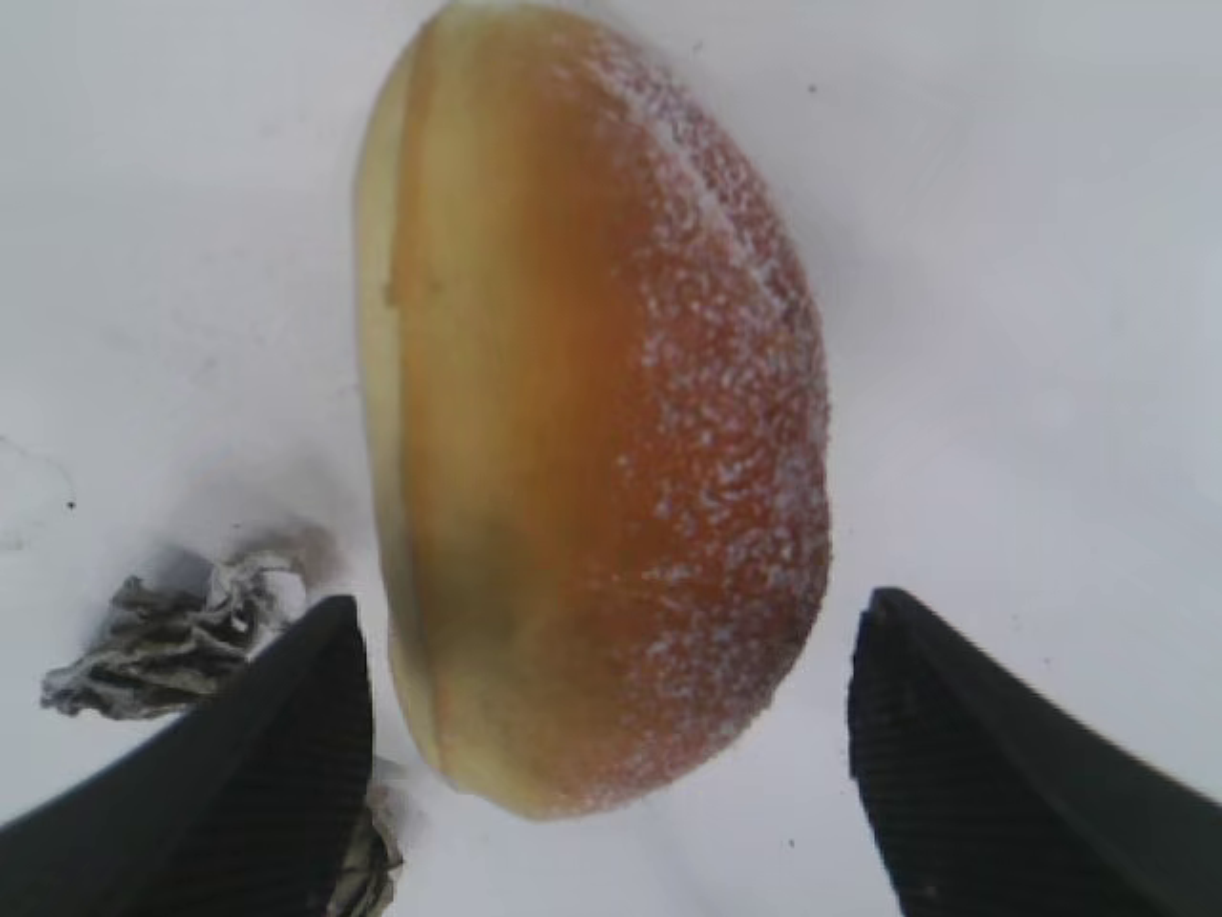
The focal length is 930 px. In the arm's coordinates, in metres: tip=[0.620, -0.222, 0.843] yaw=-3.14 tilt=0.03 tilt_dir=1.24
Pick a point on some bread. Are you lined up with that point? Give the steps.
Bread: pixel (596, 390)
Spot straight below the gripper: (606, 620)
Gap right in the picture ≈ -0.001 m
Gap up in the picture ≈ 0.038 m
Picture right, in the arm's axes = (cos(yaw), sin(yaw)) = (cos(-3.14), sin(-3.14)) = (-1.000, -0.002)
Picture up, in the arm's axes = (-sin(yaw), cos(yaw)) = (0.002, -1.000)
Move = gap right × picture right + gap up × picture up = -0.001 × (-1.000, -0.002) + 0.038 × (0.002, -1.000) = (0.001, -0.038) m
Target = tip + move = (0.620, -0.222) + (0.001, -0.038) = (0.621, -0.260) m
Length of the move = √(0.001² + (-0.038)²) = 0.038 m
Lined up (within 0.02 m)? 0.038 ≥ 0.02, so no
